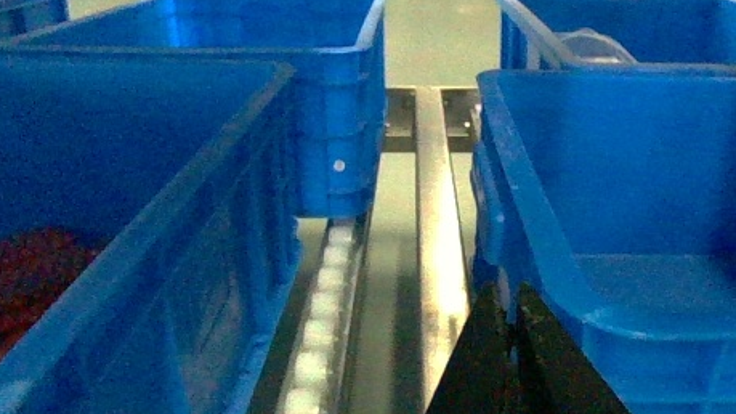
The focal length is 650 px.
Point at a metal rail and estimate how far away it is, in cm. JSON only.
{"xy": [436, 230], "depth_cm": 59.5}
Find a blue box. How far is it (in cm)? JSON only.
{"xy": [98, 296], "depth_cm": 20.7}
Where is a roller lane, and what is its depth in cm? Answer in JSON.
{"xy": [313, 392], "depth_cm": 40.7}
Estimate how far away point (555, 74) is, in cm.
49.4
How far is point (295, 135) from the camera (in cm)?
57.1
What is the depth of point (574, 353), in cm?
8.3
